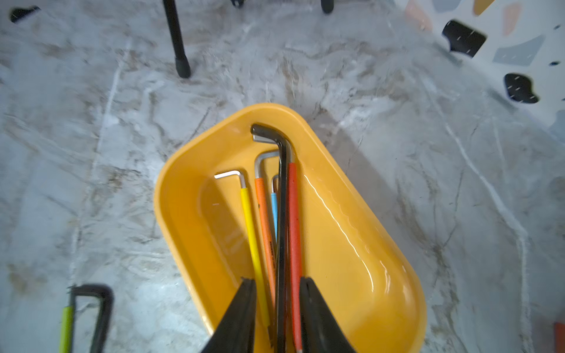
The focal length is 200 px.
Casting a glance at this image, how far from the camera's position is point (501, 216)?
0.758 ft

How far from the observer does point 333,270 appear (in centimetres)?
22.0

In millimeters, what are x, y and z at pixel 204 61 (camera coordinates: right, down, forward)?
(-109, -159, 296)

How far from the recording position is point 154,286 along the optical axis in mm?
227

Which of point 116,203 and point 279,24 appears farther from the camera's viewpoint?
point 279,24

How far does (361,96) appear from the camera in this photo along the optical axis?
0.899 ft

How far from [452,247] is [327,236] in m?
0.142

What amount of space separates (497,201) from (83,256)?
0.498 m

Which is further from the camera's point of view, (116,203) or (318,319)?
(116,203)

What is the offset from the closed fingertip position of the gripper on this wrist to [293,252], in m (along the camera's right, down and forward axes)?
(0.015, 0.026, 0.116)

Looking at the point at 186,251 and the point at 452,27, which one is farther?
the point at 452,27

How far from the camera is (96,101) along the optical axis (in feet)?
0.937

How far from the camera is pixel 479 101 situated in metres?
0.266

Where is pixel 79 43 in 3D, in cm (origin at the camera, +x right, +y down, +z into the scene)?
(-31.3, -19.3, 31.1)

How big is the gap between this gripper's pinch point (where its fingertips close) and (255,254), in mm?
133

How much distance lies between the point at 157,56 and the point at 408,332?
16.83 inches

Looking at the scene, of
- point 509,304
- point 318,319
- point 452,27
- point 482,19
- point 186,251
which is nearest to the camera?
point 318,319

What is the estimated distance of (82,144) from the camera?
27.1 cm

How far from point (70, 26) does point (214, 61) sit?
0.250 metres

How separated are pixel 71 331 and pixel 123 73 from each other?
311 millimetres

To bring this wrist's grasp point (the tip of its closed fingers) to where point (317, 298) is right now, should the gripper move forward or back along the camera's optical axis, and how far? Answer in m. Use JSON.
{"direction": "back", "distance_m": 0.017}

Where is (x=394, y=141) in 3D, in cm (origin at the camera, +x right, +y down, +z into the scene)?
(15.0, -4.0, 25.7)

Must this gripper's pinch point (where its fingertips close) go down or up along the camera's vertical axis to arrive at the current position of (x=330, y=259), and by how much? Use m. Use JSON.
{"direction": "down", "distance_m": 0.038}

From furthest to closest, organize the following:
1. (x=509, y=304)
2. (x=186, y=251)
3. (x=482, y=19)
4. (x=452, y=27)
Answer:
(x=452, y=27) > (x=482, y=19) > (x=509, y=304) > (x=186, y=251)

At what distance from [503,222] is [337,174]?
8.55 inches

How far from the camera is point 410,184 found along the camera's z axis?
0.800 feet

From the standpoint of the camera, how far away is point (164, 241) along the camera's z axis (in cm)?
23.8
